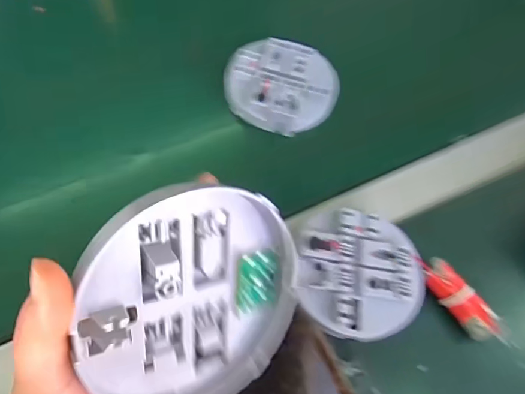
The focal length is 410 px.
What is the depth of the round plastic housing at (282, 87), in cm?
40.5
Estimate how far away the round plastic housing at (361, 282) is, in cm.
32.2
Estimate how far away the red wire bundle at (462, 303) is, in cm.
31.8
